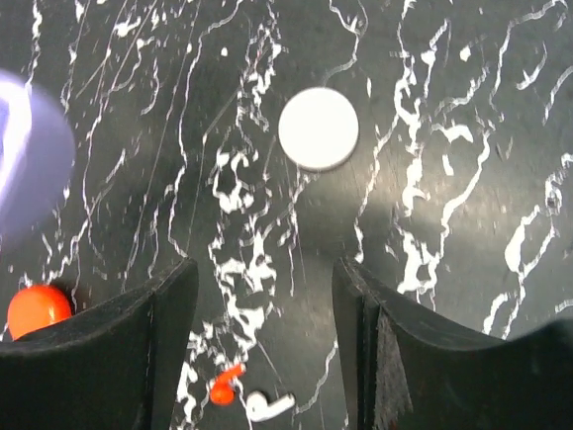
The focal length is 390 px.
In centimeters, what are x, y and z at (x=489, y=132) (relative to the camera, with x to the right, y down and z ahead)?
(12.2, -4.9, 23.3)

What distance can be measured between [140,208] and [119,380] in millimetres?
228

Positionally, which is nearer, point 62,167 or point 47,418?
point 47,418

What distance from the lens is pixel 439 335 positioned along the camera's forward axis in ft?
0.236

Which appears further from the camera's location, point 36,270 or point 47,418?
point 36,270

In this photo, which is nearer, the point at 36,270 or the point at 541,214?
the point at 541,214

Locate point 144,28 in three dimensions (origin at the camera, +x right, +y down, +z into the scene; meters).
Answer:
(-0.103, -0.136, 0.282)

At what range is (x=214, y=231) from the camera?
10.75 inches

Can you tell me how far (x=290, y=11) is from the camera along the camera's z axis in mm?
259

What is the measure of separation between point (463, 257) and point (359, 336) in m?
0.164

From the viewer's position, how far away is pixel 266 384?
0.266m

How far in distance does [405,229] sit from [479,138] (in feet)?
0.230

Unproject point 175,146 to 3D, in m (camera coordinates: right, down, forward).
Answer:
(-0.079, -0.049, 0.278)

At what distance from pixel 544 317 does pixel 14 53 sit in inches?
16.66

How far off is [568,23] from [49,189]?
277mm

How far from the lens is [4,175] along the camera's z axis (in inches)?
4.01

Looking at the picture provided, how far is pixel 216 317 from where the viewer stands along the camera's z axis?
27.4 cm

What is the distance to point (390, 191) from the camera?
24.7 cm

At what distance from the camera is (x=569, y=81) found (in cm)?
22.4

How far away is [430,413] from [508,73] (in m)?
0.233

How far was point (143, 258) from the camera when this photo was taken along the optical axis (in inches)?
11.25

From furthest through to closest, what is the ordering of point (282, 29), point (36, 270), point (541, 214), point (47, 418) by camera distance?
point (36, 270) > point (282, 29) > point (541, 214) > point (47, 418)

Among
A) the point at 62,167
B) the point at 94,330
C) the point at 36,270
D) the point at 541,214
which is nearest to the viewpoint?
the point at 94,330
